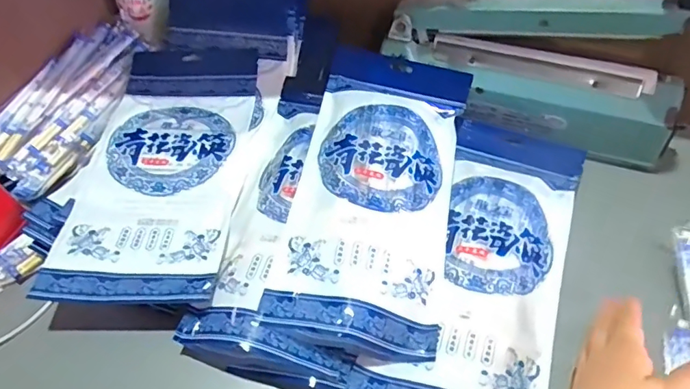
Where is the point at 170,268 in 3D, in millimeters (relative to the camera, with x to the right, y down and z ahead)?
(-157, 66, 443)

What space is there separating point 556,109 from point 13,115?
0.577 m

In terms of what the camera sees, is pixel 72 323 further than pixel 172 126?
No

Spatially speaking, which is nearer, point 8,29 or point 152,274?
point 152,274

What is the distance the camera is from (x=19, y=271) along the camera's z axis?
0.469m

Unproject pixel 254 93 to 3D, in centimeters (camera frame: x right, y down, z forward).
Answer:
(-10.5, -11.7, 57.3)

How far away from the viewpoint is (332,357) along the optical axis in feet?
1.273

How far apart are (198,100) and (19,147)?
193mm

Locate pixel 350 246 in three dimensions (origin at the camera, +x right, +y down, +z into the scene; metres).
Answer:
(0.005, 0.043, 0.404)

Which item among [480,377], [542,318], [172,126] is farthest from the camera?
[172,126]

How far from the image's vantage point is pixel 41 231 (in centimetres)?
46.6

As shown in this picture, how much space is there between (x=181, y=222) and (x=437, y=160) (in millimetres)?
256

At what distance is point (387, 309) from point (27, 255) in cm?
35.0

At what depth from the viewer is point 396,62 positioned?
0.536 metres

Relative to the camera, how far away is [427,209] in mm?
448

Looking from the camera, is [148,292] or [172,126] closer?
[148,292]

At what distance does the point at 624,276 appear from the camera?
53.7 centimetres

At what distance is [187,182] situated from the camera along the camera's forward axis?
1.617 ft

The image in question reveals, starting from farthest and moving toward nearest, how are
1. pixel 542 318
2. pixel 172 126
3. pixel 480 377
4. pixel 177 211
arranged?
pixel 172 126 → pixel 177 211 → pixel 542 318 → pixel 480 377

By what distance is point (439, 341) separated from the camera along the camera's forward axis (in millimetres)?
379

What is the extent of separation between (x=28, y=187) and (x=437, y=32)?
0.463m

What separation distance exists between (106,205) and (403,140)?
295mm

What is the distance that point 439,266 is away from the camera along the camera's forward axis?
420 millimetres
